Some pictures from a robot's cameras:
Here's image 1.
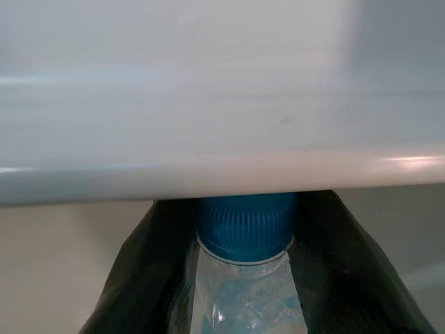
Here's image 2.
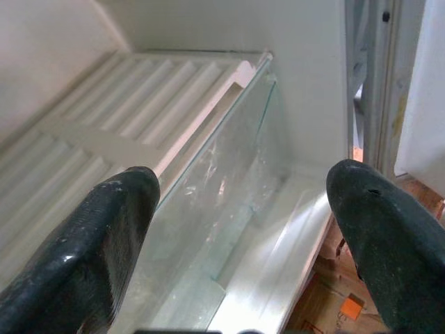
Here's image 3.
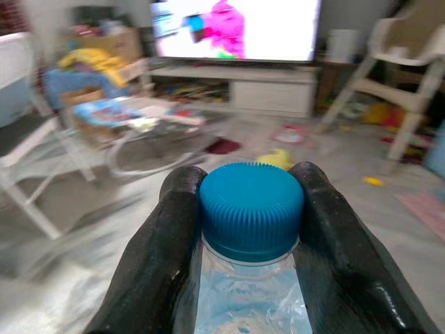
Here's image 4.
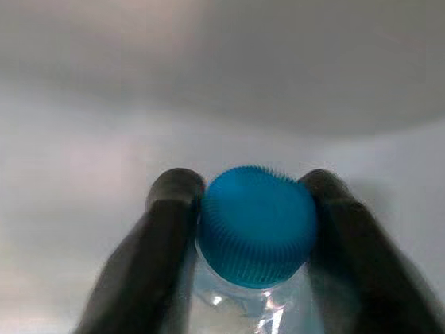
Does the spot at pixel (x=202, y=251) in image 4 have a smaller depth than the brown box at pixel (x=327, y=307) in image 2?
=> yes
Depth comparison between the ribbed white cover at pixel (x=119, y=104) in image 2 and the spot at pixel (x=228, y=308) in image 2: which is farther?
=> spot at pixel (x=228, y=308) in image 2
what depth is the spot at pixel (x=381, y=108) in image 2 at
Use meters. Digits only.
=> 0.324
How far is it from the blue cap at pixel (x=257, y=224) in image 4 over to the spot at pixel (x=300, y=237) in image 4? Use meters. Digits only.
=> 0.011
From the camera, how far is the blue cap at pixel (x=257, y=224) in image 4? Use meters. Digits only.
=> 0.076
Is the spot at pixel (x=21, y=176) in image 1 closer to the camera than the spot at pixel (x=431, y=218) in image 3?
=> yes
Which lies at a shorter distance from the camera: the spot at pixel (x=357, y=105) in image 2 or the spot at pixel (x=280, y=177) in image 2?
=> spot at pixel (x=357, y=105) in image 2
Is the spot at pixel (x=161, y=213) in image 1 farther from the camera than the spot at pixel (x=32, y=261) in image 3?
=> no
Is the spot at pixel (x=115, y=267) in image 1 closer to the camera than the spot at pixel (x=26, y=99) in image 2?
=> yes
